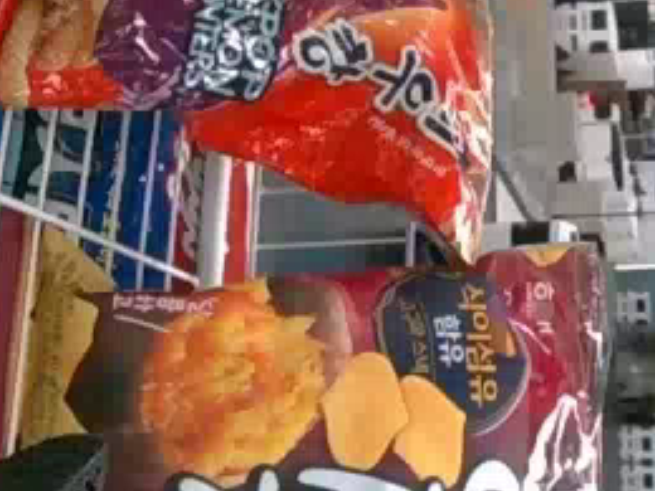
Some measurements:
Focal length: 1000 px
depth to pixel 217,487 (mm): 348
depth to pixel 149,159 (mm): 462
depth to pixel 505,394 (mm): 397
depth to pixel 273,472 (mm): 354
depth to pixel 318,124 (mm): 381
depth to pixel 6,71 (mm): 340
